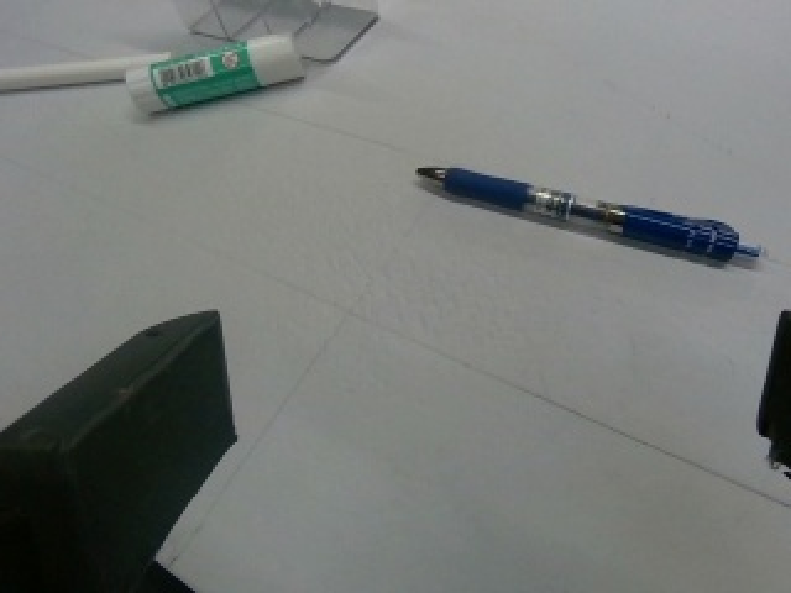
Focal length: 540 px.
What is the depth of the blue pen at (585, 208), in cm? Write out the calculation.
Actual span ≈ 14.9 cm
Edge pixels: (422, 168), (760, 251)
Span in the image = √((760 − 422)² + (251 − 168)²) = 348 px
Depth = focal length × actual span / span in the image = 540 × 14.9 / 348 = 23.1 cm
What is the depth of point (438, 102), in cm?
29.3
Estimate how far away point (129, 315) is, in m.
0.24
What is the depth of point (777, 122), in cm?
25.7
